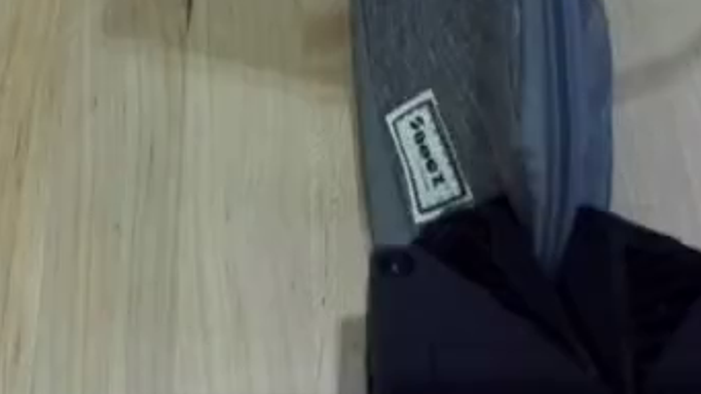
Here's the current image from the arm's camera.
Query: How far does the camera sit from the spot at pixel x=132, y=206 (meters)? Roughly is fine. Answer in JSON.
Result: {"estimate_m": 0.26}
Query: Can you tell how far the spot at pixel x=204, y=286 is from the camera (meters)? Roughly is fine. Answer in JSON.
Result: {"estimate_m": 0.26}
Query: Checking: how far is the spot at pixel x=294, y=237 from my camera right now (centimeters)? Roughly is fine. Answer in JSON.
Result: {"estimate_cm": 26}
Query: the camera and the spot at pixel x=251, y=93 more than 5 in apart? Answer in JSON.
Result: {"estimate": true}
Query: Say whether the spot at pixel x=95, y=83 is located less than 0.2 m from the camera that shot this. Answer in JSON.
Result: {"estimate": false}
